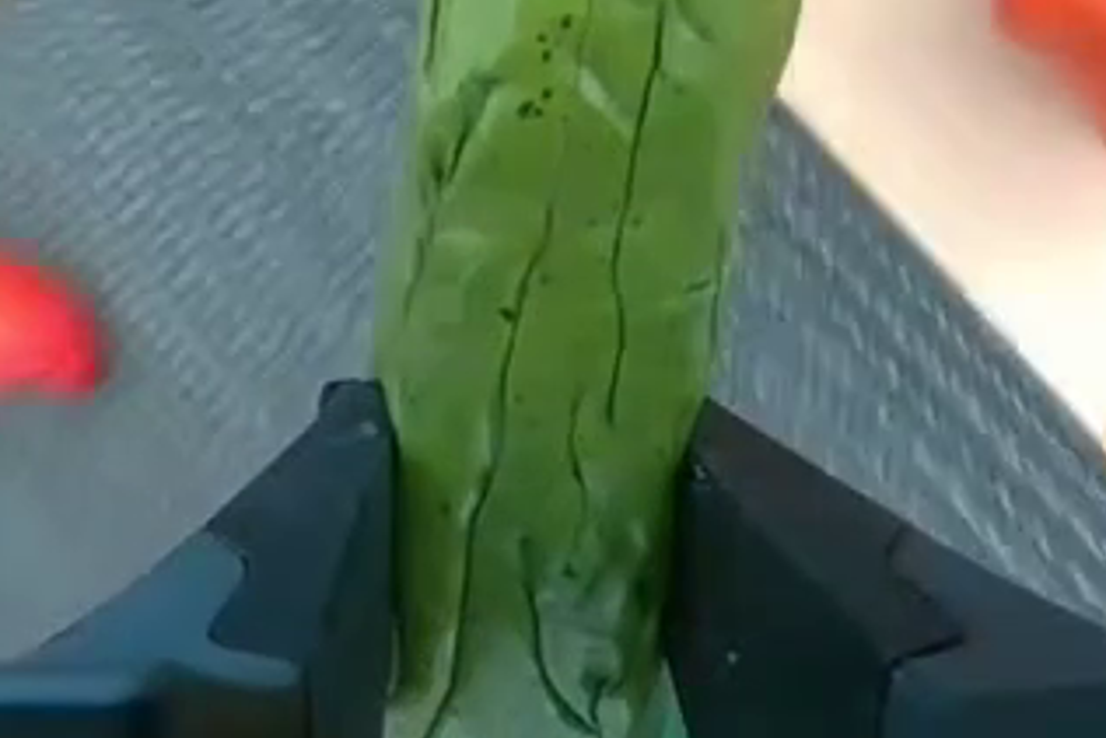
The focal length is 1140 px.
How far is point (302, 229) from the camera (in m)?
0.27
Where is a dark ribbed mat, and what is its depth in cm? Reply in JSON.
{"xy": [190, 89], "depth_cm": 27.3}
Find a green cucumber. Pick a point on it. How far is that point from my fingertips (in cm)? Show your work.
Where the fingertips would meet: pixel (532, 424), depth: about 10.9 cm
Green cucumber: pixel (589, 120), depth: about 7.8 cm
Ahead = object depth - fingertip depth = 7.8 - 10.9 = -3.1 cm
Right of the fingertips: about 0.1 cm
Down from the fingertips: about -2.6 cm
Distance = sqrt(ahead^2 + right^2 + down^2) = sqrt((-3.1)^2 + 0.1^2 + (-2.6)^2) = 4.0 cm
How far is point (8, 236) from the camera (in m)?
0.30
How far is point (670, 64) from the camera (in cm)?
7.8
